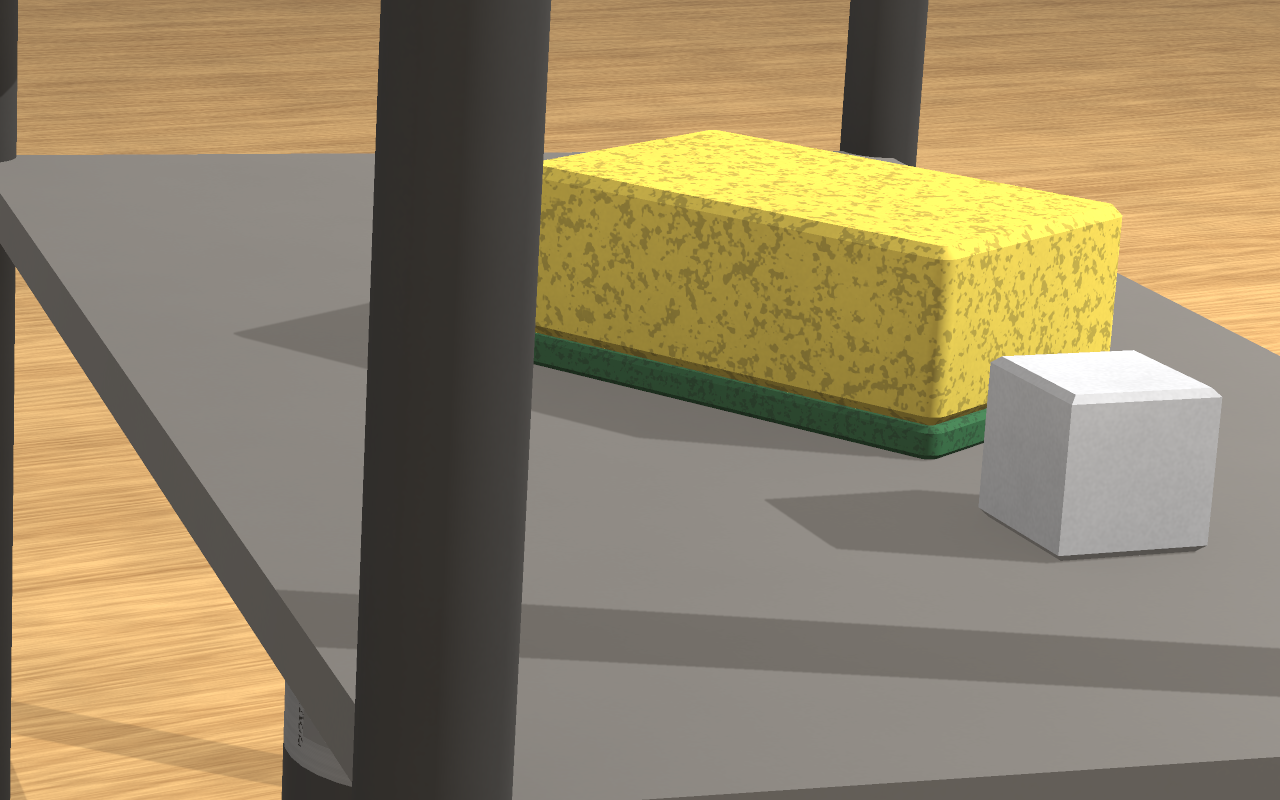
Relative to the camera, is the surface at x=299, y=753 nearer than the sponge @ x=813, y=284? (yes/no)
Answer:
No.
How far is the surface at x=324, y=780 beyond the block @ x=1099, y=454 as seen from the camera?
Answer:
25.7 centimetres.
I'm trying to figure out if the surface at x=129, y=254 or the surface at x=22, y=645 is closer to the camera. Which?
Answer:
The surface at x=129, y=254.
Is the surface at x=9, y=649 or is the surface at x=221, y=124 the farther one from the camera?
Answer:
The surface at x=221, y=124.
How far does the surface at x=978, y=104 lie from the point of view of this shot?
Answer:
223.4 centimetres.
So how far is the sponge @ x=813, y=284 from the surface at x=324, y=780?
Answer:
24.4 centimetres.
